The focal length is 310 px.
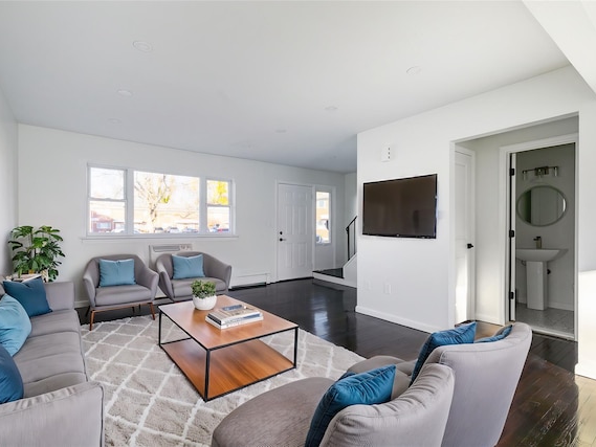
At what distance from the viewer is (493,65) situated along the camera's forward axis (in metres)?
2.56

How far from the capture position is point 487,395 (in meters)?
1.33

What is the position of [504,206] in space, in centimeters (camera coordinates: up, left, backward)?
(21, -259, -387)

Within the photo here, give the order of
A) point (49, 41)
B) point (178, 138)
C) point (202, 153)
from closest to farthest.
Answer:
point (49, 41) → point (178, 138) → point (202, 153)

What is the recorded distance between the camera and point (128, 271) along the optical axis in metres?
4.16

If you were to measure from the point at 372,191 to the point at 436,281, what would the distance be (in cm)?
141

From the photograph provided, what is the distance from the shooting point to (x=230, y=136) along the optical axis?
4592mm

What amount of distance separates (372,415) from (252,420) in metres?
0.73

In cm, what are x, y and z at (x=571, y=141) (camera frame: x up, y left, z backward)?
(87, -290, -327)

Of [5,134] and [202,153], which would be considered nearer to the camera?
[5,134]

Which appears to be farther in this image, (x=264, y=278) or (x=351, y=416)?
(x=264, y=278)

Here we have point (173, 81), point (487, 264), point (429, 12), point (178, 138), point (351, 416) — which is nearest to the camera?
point (351, 416)

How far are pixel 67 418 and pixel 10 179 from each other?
3875 mm

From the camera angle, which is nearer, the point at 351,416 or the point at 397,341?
the point at 351,416

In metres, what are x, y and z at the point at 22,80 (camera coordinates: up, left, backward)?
(1.34, 2.57, -2.86)

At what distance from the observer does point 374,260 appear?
4201mm

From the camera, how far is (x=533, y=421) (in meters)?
1.98

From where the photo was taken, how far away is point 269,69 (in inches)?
104

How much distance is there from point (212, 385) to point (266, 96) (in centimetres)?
269

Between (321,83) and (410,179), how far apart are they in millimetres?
1652

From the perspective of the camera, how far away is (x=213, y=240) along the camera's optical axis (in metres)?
5.72

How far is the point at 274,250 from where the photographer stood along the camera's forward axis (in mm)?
6534

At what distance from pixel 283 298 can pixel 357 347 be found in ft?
7.07
